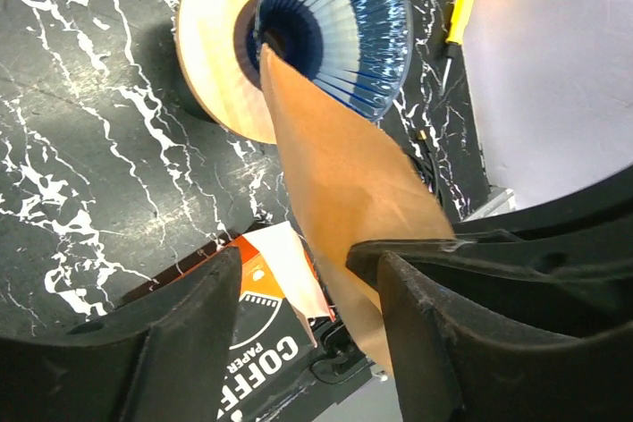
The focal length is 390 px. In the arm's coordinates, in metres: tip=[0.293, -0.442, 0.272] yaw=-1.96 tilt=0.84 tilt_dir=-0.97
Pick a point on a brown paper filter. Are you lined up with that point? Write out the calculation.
Brown paper filter: pixel (361, 198)
Spot straight below the gripper: (170, 183)
Gap right in the picture ≈ 0.014 m
Gap up in the picture ≈ 0.024 m (measured in the arm's xy plane; from this camera angle, the point appears below the landing spot)
Picture right, in the arm's axes = (cos(yaw), sin(yaw)) = (cos(-1.96), sin(-1.96)) = (-0.379, -0.925)
Picture up, in the arm's axes = (-sin(yaw), cos(yaw)) = (0.925, -0.379)
Move = gap right × picture right + gap up × picture up = 0.014 × (-0.379, -0.925) + 0.024 × (0.925, -0.379) = (0.017, -0.022) m
Target = tip + move = (0.293, -0.442) + (0.017, -0.022) = (0.310, -0.464) m
Distance to move = √(0.017² + (-0.022)²) = 0.028 m
Lined up (within 0.02 m)? 0.028 ≥ 0.02, so no
